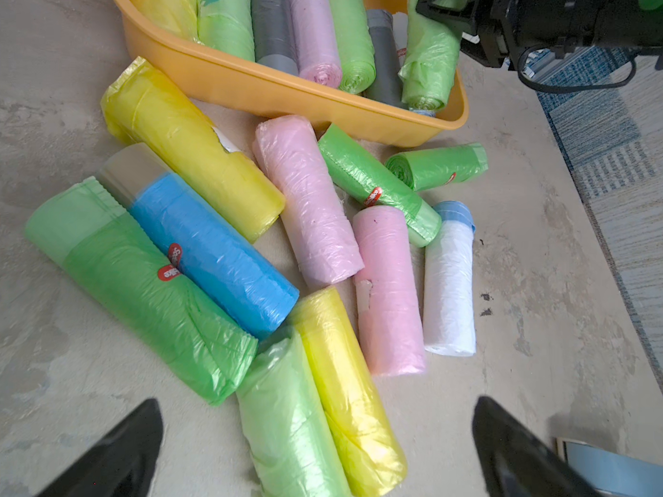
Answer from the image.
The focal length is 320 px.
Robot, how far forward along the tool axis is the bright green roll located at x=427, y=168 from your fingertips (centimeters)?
26.6 centimetres
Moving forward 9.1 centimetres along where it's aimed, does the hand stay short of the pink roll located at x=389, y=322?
yes
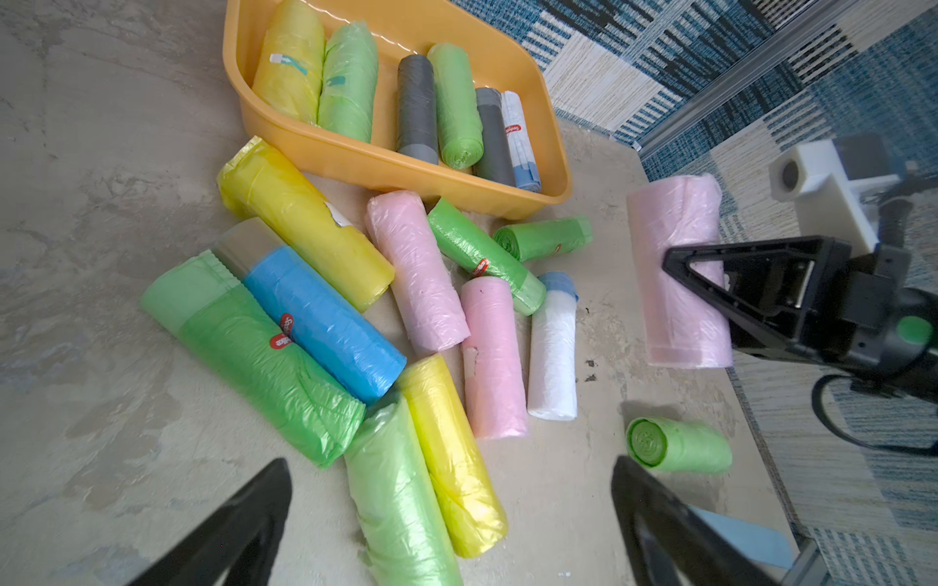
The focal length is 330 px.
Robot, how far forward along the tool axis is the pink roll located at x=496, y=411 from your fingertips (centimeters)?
13.0 centimetres
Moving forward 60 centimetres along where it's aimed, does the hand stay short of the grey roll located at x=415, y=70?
no
